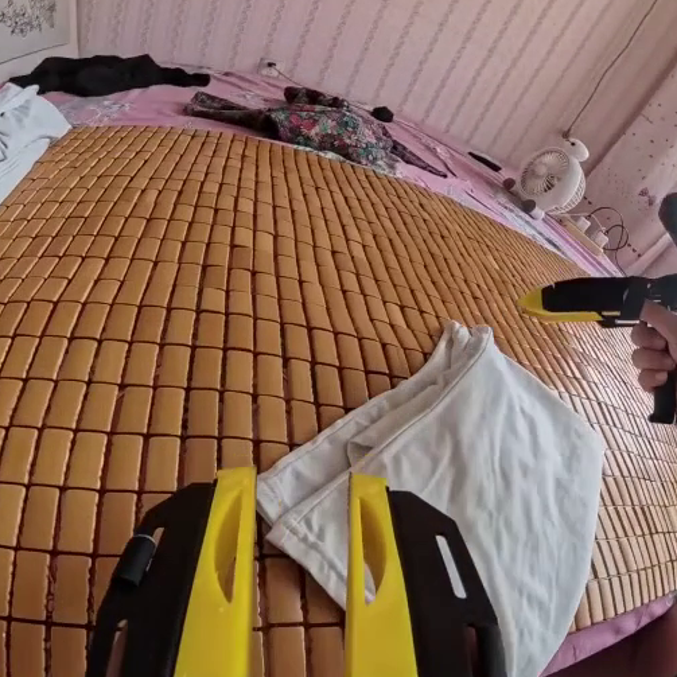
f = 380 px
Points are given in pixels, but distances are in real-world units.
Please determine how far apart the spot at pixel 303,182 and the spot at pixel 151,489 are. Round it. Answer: About 51 centimeters
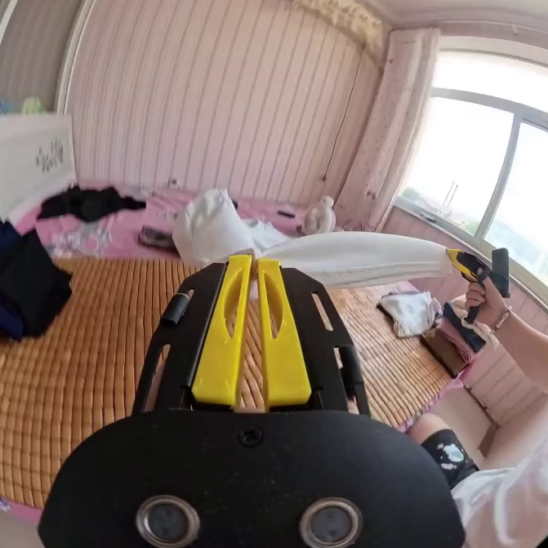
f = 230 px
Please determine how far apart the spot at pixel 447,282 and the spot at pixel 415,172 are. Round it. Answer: About 106 centimeters
